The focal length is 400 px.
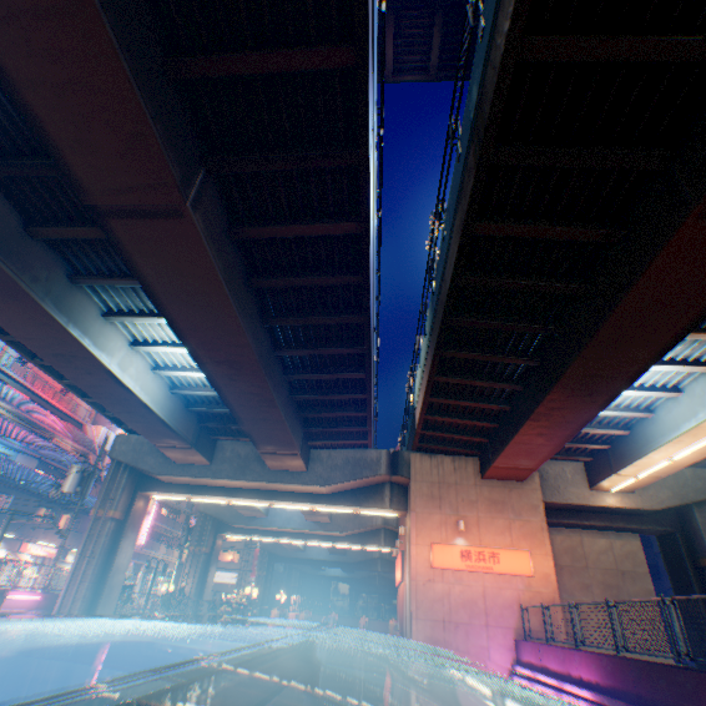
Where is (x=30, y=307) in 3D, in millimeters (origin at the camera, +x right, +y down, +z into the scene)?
(-8912, -1245, 10830)

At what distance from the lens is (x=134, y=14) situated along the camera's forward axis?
237 inches

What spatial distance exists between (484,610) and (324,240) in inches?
671

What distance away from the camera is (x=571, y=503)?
19967 mm

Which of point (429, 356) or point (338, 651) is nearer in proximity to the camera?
point (338, 651)

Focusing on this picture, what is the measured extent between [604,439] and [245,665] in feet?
67.8

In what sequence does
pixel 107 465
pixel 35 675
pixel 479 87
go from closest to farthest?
pixel 479 87 → pixel 35 675 → pixel 107 465

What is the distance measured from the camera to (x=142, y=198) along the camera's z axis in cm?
764

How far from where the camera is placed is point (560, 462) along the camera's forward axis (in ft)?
69.3

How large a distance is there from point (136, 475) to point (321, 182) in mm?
21133

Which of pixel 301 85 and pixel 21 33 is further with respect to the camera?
pixel 301 85

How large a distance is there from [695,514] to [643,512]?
234 centimetres

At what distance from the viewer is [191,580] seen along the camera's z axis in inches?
1239

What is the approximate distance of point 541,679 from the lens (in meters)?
13.2

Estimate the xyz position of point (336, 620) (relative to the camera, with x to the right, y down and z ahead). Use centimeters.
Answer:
(-106, 1645, 2396)

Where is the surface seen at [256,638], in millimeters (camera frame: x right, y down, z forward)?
(-1262, 3709, 5038)

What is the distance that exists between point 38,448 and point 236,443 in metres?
22.5

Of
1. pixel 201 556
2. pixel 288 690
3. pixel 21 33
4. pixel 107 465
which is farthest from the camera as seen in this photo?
pixel 107 465

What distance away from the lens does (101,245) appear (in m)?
10.8

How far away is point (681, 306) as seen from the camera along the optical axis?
9077mm

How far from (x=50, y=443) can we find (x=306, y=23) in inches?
1603

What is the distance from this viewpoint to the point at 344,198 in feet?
30.7
